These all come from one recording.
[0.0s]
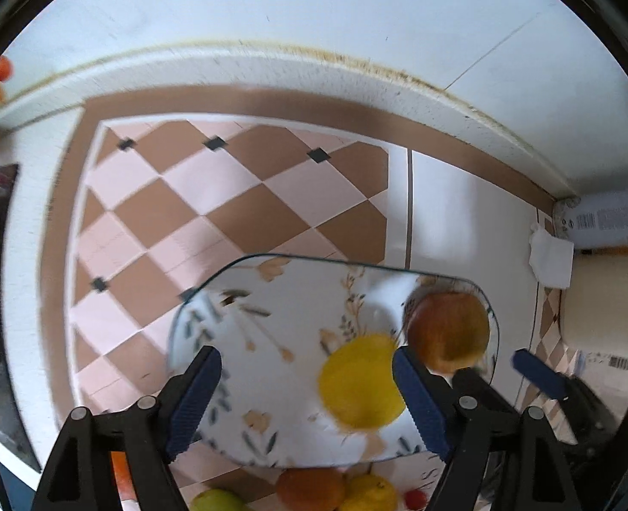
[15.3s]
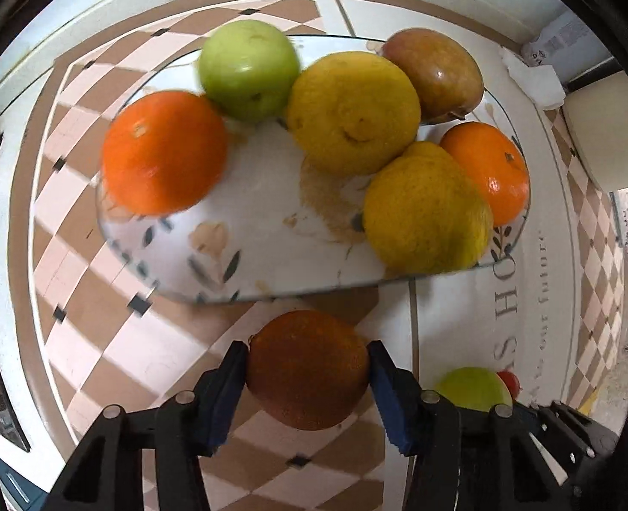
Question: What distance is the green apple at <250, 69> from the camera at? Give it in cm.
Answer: That's 9.2 centimeters.

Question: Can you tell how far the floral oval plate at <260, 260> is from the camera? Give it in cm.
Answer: Maybe 12.9 centimeters.

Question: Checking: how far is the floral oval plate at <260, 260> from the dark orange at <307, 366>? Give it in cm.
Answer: ~6.1 centimeters

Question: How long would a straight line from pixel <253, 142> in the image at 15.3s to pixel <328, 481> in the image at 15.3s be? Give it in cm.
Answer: Close to 23.2 centimeters.

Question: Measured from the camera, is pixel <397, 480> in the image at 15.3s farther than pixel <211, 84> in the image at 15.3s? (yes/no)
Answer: Yes

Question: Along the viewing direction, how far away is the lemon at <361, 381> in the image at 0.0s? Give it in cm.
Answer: Depth: 13.7 centimeters.

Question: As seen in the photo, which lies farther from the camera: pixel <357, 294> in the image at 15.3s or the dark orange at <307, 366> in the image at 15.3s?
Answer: Pixel <357, 294> in the image at 15.3s is further.

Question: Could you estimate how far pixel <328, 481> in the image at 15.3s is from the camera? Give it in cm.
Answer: Close to 13.8 centimeters.

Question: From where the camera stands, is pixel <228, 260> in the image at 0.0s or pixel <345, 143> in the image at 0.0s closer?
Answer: Pretty sure it's pixel <228, 260> in the image at 0.0s.

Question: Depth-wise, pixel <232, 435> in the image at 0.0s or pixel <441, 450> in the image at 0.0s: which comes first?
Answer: Pixel <441, 450> in the image at 0.0s is closer.

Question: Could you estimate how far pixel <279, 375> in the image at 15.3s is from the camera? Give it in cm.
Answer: It's 8.9 centimeters away.

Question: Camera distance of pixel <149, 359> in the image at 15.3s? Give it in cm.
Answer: Its depth is about 13.0 centimeters.

